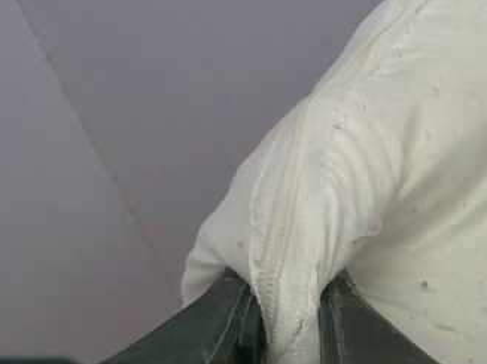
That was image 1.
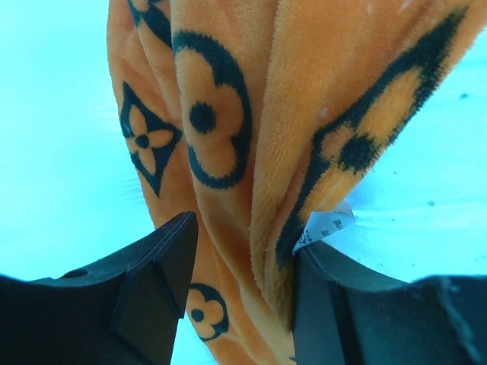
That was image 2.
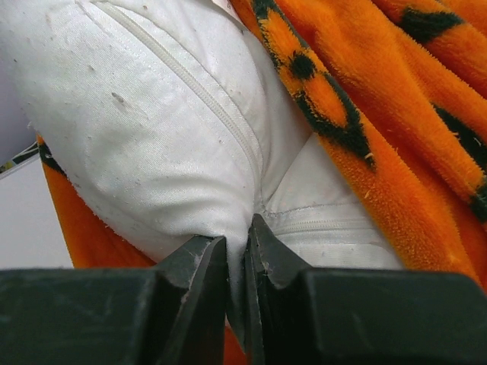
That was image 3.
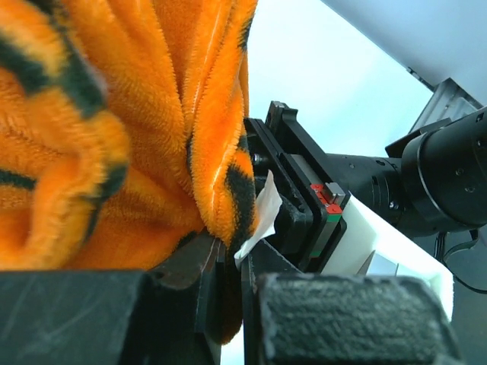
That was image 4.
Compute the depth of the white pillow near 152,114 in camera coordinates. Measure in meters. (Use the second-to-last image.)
around 0.123 m
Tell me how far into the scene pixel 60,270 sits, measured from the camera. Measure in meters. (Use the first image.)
around 0.473 m
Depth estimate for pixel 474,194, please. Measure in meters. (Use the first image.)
around 0.157 m
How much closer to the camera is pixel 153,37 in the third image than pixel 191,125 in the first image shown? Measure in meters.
0.342 m
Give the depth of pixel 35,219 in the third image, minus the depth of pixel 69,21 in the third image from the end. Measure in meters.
0.346 m
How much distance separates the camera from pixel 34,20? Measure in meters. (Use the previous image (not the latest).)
around 0.120 m
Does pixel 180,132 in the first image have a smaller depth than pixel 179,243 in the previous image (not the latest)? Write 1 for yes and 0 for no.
0
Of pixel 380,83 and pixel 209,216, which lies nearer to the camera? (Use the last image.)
pixel 209,216
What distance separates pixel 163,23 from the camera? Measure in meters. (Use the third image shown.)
around 0.136 m
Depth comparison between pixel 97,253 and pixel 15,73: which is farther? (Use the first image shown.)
pixel 97,253
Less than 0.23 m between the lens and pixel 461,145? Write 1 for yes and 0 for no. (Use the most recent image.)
1
